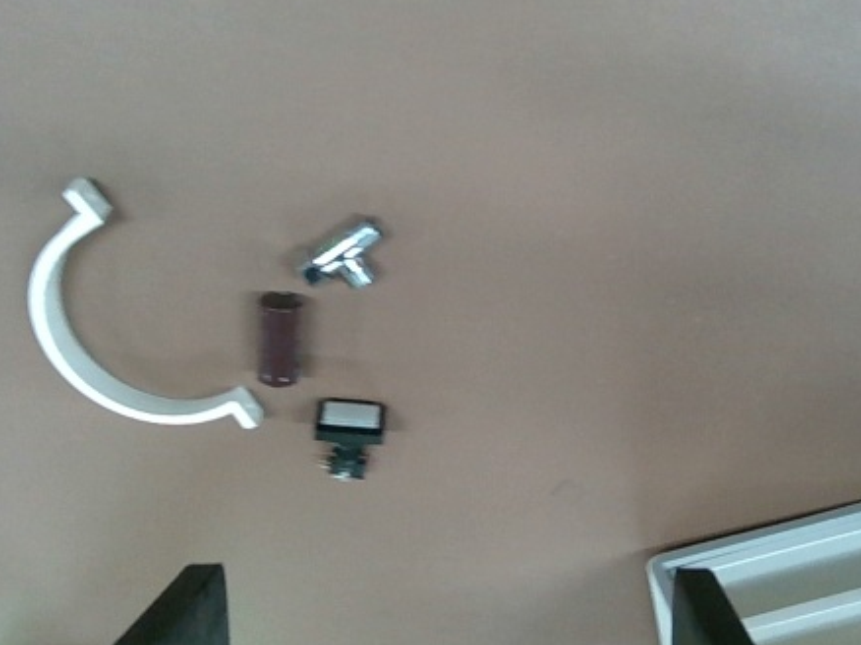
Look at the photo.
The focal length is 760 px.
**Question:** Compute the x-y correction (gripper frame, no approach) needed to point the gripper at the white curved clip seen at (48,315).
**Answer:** 28.8 cm to the left; 3.7 cm up.

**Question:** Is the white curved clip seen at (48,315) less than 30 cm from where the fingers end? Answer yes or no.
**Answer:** No.

